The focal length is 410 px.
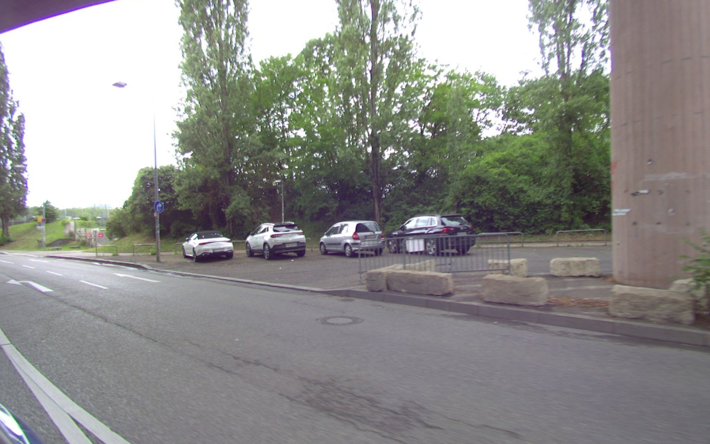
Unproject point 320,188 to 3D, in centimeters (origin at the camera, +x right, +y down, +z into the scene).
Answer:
(-258, -244, 3011)

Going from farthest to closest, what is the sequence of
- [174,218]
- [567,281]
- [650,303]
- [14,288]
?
[174,218] → [14,288] → [567,281] → [650,303]

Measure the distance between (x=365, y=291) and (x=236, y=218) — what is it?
21418 millimetres

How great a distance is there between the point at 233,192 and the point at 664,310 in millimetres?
26791

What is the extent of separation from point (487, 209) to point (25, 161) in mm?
56238

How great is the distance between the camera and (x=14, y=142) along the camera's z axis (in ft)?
162

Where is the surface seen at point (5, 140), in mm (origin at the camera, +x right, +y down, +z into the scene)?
(-41817, -9418, 47100)

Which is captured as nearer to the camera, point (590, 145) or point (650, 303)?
point (650, 303)

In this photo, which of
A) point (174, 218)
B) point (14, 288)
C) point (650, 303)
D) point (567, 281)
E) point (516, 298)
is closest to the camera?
point (650, 303)

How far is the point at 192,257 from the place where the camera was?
20323 millimetres

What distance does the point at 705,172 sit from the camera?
7714 mm

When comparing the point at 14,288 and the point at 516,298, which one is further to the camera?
the point at 14,288

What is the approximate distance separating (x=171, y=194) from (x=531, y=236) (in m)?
25.7

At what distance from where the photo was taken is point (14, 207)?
49.4 m

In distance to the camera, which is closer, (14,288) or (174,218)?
(14,288)

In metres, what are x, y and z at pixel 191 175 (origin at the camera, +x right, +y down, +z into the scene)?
(-11.66, -3.25, 28.52)

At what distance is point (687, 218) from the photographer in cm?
779

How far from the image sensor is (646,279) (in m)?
8.24

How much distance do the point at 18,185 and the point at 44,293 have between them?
175 ft

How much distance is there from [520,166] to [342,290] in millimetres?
19796

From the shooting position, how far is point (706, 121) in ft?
25.2

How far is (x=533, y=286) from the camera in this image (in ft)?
23.6

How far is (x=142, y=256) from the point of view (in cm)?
2559
